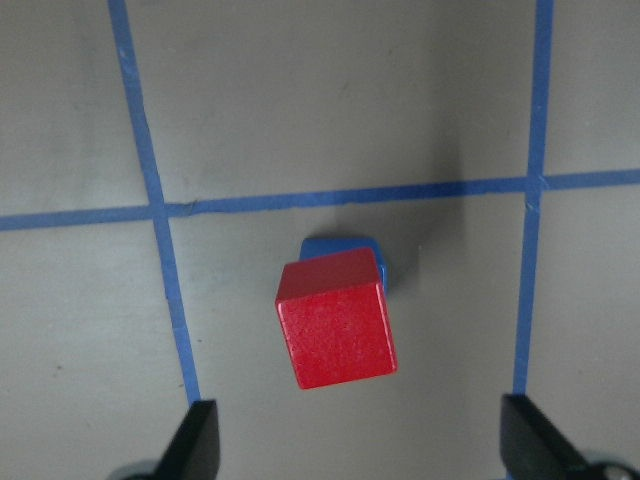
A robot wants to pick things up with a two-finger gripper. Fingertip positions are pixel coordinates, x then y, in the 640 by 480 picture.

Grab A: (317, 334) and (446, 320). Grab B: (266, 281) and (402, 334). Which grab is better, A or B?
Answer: B

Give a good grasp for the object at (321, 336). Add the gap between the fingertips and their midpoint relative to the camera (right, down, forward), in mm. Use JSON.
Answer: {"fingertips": [[269, 321], [404, 292]], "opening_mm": 72, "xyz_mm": [7, 35, 243]}

